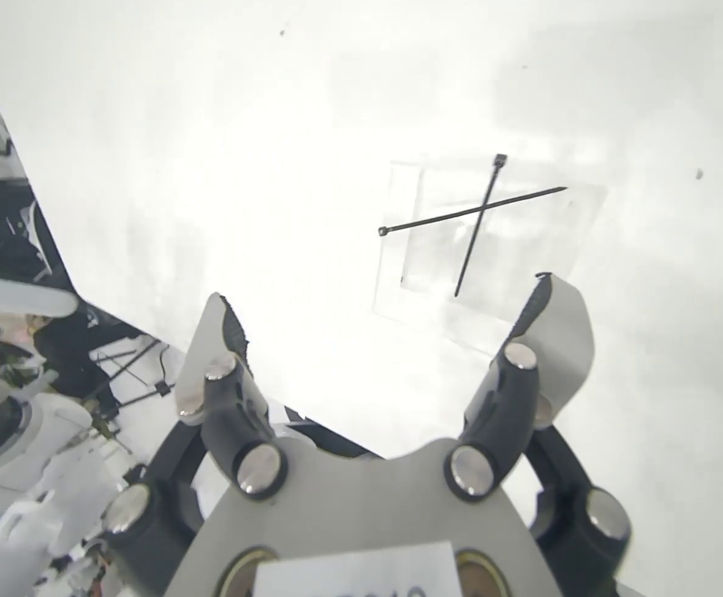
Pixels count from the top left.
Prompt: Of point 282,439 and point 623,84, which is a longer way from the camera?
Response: point 623,84

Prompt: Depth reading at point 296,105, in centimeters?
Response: 19.1 centimetres

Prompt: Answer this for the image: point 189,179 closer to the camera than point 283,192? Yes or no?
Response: no

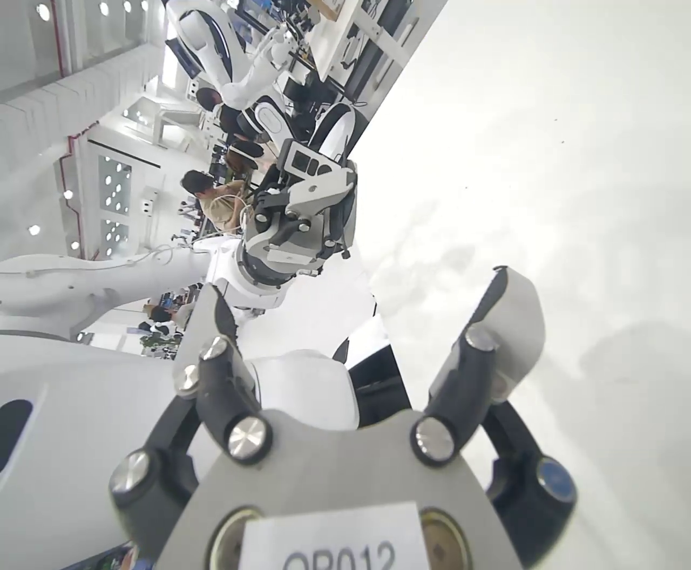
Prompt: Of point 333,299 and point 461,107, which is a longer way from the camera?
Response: point 333,299

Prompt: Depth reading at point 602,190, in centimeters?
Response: 19.3 centimetres

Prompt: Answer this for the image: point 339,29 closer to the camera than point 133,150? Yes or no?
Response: yes

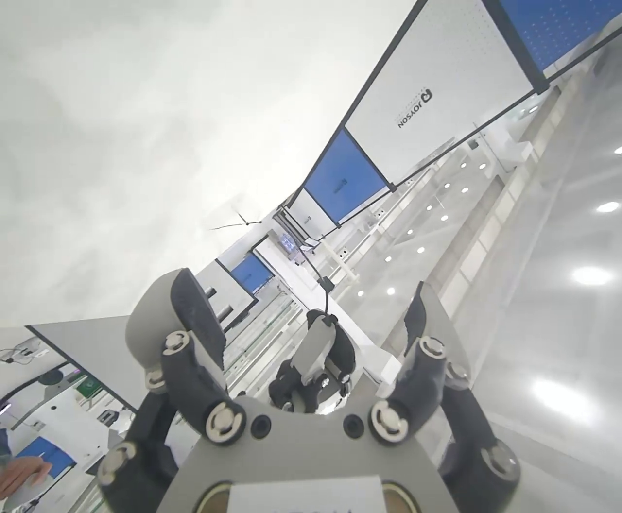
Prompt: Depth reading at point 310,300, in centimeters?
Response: 393.7 centimetres

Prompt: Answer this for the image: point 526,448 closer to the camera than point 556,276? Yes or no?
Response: yes

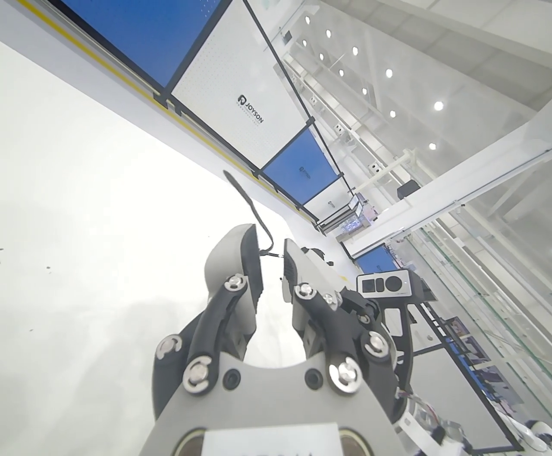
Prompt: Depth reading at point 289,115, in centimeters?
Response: 219.1 centimetres

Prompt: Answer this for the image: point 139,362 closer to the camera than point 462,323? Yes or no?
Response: yes

